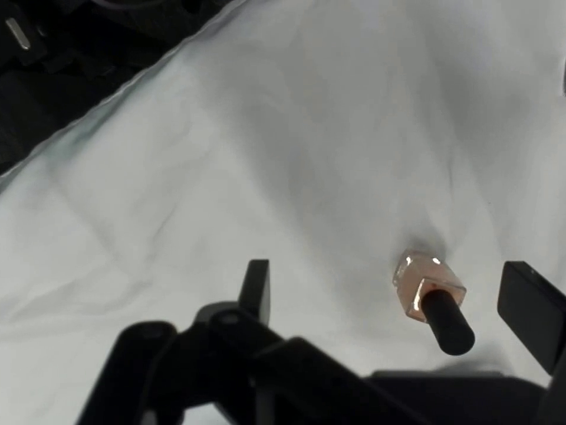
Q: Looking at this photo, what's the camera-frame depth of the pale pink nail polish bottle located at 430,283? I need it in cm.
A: 23.9 centimeters.
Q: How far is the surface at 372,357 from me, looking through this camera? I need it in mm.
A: 296 millimeters.
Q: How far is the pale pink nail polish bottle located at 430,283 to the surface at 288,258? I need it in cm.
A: 9.0 centimeters.
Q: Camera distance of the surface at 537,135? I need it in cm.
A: 24.6 centimeters.
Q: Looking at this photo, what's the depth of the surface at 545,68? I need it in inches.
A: 9.2 inches.
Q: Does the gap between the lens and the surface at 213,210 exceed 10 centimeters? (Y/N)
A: Y.
